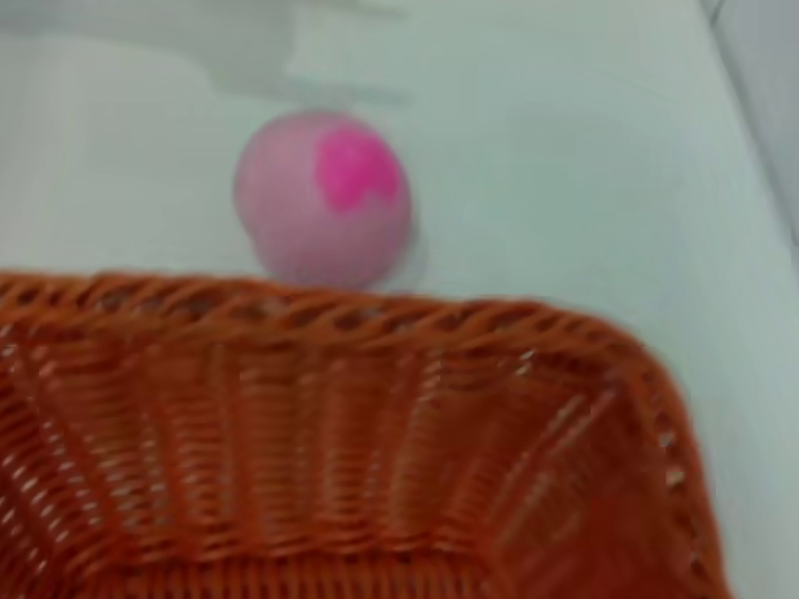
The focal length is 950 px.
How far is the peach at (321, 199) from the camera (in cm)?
35.6
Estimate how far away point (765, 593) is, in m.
0.34
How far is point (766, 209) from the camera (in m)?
0.46
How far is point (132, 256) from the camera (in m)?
0.38
